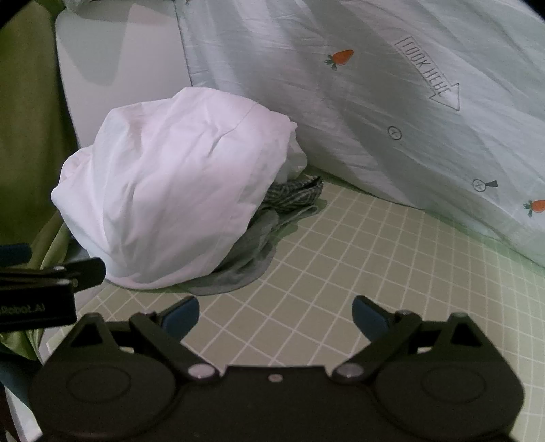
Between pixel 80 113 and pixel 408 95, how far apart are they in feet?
2.21

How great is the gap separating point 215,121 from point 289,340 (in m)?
0.33

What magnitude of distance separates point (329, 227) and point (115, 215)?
353 mm

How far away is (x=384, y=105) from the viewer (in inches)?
15.24

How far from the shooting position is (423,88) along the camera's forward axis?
31.6 cm

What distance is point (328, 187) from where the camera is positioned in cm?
56.6

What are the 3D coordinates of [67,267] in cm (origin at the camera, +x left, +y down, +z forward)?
(11.3, 1.7, 10.0)

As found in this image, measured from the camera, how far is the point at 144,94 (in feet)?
1.69

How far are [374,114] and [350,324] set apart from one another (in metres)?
0.37

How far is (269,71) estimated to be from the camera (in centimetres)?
47.4

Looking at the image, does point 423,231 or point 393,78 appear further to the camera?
point 423,231

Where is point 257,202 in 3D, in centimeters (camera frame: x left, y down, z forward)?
(2.7, -4.4, 32.6)

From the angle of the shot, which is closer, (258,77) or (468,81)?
(468,81)

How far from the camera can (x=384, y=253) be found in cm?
40.2

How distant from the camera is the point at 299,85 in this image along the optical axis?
18.16 inches

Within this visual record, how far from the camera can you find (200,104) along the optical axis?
0.38 m

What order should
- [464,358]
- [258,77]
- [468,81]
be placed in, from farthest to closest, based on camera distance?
1. [258,77]
2. [468,81]
3. [464,358]

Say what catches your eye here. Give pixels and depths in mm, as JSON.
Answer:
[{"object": "grey garment", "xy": [245, 261], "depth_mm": 375}, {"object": "checked garment", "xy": [293, 193], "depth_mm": 457}]
